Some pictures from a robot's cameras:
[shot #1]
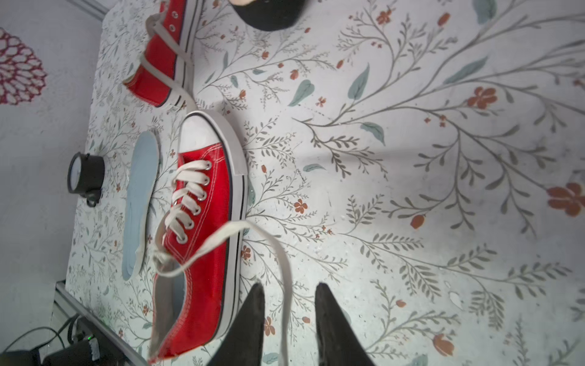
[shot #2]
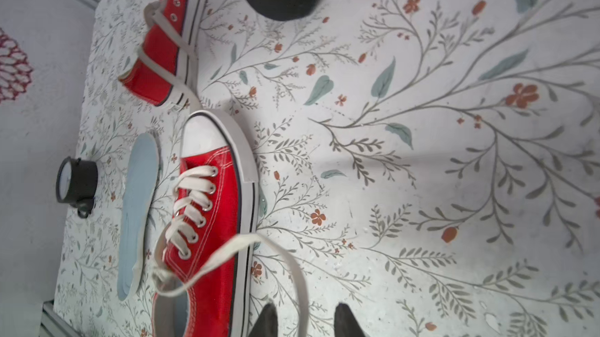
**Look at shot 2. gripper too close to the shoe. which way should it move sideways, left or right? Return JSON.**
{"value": "right"}

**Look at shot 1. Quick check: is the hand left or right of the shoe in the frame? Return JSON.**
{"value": "right"}

